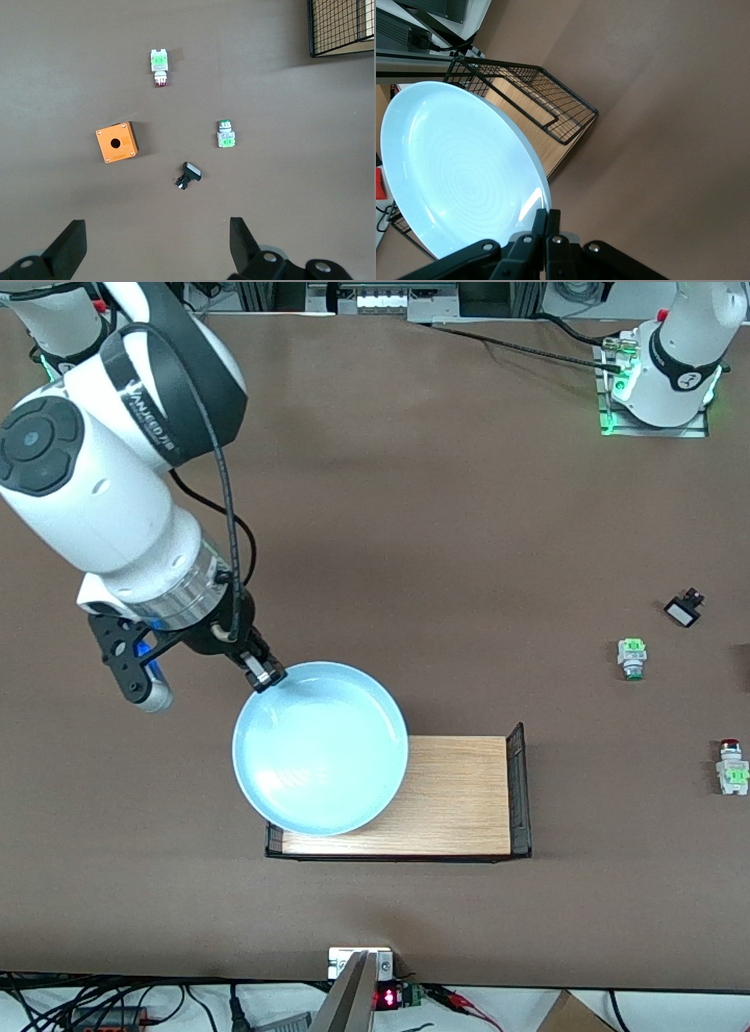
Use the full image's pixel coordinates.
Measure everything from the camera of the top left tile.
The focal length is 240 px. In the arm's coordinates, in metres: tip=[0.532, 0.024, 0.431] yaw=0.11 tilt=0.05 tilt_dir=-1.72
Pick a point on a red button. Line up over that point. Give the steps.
Red button: at (159, 66)
Where the gripper would land: (172, 133)
Error right in the picture ≈ -0.027 m
Error up in the picture ≈ 0.159 m
Picture right, in the arm's axes = (cos(yaw), sin(yaw)) = (cos(0.11), sin(0.11)) = (0.994, 0.110)
Picture up, in the arm's axes = (-sin(yaw), cos(yaw)) = (-0.110, 0.994)
Move = error right * picture right + error up * picture up = -0.027 * (0.994, 0.110) + 0.159 * (-0.110, 0.994) = (-0.044, 0.155) m
New position = tip + move = (0.532, 0.024) + (-0.044, 0.155) = (0.488, 0.179) m
Distance to move = sqrt((-0.044)^2 + 0.155^2) = 0.161 m
Lined up already (within 0.02 m)? 0.161 >= 0.02, so no
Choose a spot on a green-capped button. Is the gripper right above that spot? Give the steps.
Green-capped button: at (225, 134)
Where the gripper would land: (172, 133)
Error right in the picture ≈ 0.125 m
Error up in the picture ≈ -0.001 m
Picture right, in the arm's axes = (cos(yaw), sin(yaw)) = (cos(0.11), sin(0.11)) = (0.994, 0.110)
Picture up, in the arm's axes = (-sin(yaw), cos(yaw)) = (-0.110, 0.994)
Move = error right * picture right + error up * picture up = 0.125 * (0.994, 0.110) + (-0.001) * (-0.110, 0.994) = (0.124, 0.013) m
New position = tip + move = (0.532, 0.024) + (0.124, 0.013) = (0.656, 0.037) m
Distance to move = sqrt(0.124^2 + 0.013^2) = 0.125 m
Lined up (within 0.02 m)? 0.125 >= 0.02, so no
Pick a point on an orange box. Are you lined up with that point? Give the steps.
Orange box: at (116, 143)
Where the gripper would land: (172, 133)
Error right in the picture ≈ -0.126 m
Error up in the picture ≈ -0.010 m
Picture right, in the arm's axes = (cos(yaw), sin(yaw)) = (cos(0.11), sin(0.11)) = (0.994, 0.110)
Picture up, in the arm's axes = (-sin(yaw), cos(yaw)) = (-0.110, 0.994)
Move = error right * picture right + error up * picture up = -0.126 * (0.994, 0.110) + (-0.010) * (-0.110, 0.994) = (-0.124, -0.024) m
New position = tip + move = (0.532, 0.024) + (-0.124, -0.024) = (0.408, 0.000) m
Distance to move = sqrt((-0.124)^2 + (-0.024)^2) = 0.126 m
Lined up (within 0.02 m)? 0.126 >= 0.02, so no
